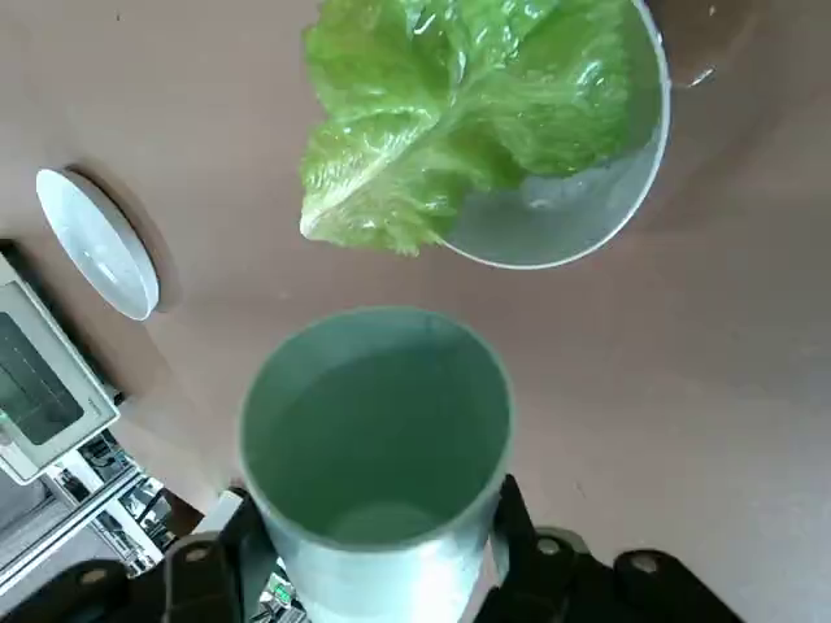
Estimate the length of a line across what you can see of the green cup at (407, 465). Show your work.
Physical size ≈ 5.9 cm
Edges: (242, 465), (505, 465)
Size in pixels = 505 − 242 = 263 px
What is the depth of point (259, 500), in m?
0.107
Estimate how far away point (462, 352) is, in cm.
13.1
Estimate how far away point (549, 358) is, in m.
0.294
